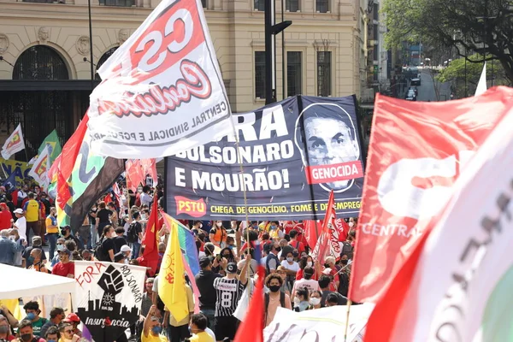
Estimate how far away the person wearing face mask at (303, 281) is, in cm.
1845.5
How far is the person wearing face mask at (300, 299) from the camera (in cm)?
1720.3
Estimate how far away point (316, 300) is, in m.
17.028
